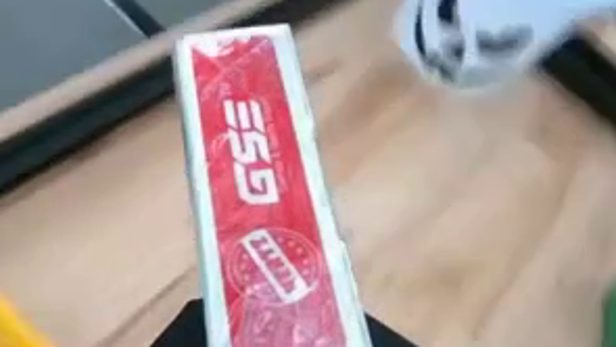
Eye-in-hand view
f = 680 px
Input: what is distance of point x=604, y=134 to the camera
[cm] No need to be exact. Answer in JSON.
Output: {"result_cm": 65}
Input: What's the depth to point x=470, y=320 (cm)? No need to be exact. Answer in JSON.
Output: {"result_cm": 44}
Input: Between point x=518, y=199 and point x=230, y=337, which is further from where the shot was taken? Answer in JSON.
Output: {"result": "point x=518, y=199"}
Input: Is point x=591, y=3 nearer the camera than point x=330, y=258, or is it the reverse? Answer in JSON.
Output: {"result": "point x=330, y=258"}
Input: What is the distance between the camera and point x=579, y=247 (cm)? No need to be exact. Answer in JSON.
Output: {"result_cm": 54}
